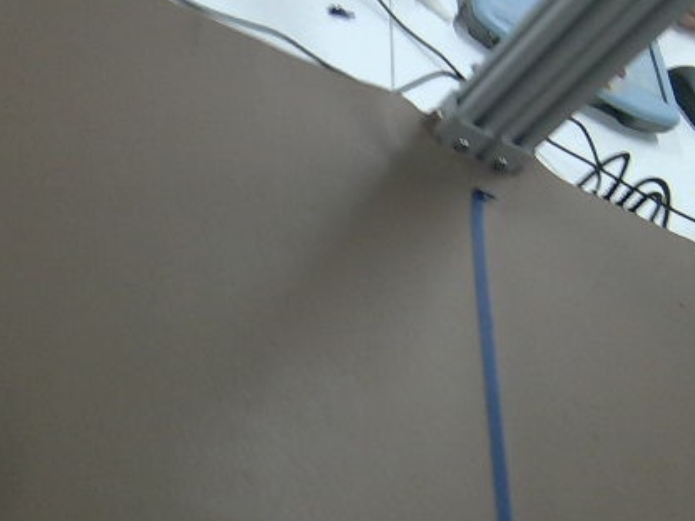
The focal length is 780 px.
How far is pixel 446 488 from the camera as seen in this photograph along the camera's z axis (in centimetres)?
36.6

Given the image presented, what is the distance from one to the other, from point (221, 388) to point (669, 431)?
11.63 inches

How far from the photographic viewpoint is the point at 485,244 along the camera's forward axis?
49.2cm

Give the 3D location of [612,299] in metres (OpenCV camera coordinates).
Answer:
(0.176, 0.027, 0.531)

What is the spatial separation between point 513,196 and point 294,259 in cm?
19.9

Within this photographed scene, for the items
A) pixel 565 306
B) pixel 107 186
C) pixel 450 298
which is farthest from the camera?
pixel 565 306

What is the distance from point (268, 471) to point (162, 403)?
53mm

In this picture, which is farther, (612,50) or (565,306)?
(565,306)

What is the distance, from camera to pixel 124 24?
43.4cm

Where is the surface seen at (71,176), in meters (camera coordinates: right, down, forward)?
(-0.128, -0.039, 0.356)

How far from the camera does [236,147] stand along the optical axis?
42.4 centimetres

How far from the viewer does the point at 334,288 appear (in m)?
0.403

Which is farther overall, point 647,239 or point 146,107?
point 647,239

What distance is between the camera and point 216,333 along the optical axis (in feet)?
1.143

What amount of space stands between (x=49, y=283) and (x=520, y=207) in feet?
1.068

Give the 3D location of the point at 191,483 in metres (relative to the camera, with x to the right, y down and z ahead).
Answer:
(-0.062, 0.089, 0.301)

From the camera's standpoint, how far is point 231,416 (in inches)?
12.93

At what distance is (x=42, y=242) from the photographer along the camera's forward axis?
328mm

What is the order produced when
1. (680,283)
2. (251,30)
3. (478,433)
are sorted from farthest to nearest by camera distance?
(251,30), (680,283), (478,433)

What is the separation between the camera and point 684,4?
0.438 m

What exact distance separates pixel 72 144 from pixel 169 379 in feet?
0.420

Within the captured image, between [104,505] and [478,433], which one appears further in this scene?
[478,433]

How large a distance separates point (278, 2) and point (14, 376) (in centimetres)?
51.6
